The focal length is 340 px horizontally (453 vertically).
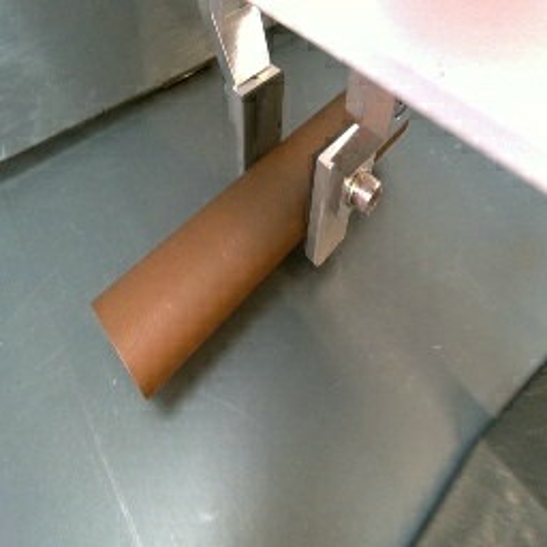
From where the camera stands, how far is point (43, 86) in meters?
0.172

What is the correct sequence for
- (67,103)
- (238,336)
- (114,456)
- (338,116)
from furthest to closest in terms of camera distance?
(67,103) → (338,116) → (238,336) → (114,456)

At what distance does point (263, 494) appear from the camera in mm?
108

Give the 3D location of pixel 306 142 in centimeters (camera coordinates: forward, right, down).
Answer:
(14.8, 1.7, -4.4)

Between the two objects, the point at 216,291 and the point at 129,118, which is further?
the point at 129,118

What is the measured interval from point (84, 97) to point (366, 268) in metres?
0.164

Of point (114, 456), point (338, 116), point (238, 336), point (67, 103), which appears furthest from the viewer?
point (67, 103)

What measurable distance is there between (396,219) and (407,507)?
0.097 meters

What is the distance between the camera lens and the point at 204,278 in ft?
0.390

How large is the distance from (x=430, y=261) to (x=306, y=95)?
0.110 meters

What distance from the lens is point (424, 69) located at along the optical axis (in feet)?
0.215

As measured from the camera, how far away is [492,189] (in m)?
0.173

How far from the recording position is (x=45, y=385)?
0.124m

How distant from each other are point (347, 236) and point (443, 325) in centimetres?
5.0

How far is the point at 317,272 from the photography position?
0.485 feet

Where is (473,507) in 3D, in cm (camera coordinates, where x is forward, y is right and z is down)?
(10.1, 6.3, 5.3)

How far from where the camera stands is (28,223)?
0.159m

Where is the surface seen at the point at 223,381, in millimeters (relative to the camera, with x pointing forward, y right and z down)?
(125, -16, 30)

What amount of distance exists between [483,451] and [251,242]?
3.74 inches

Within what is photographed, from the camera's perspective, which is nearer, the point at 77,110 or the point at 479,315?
the point at 479,315

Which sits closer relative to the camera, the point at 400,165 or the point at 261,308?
the point at 261,308

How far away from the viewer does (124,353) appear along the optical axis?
0.106 metres

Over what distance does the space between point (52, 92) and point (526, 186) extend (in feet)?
0.827
